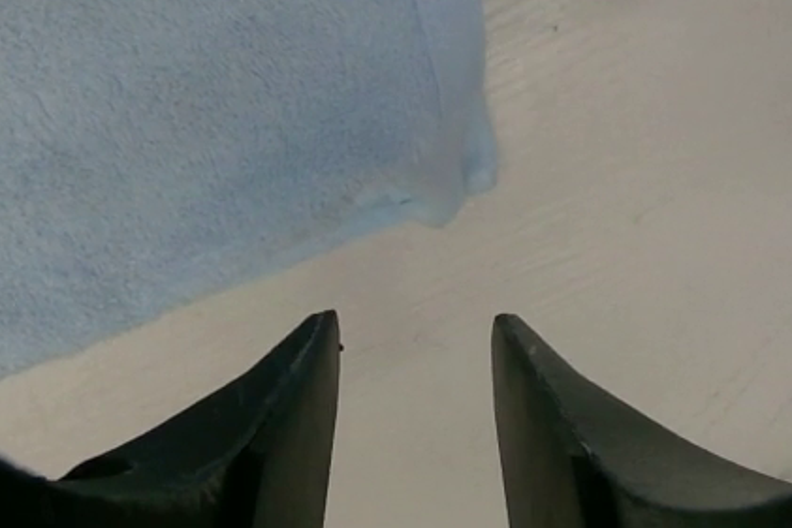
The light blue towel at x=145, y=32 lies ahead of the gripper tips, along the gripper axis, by 8.3 cm.
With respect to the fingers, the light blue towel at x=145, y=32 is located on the left.
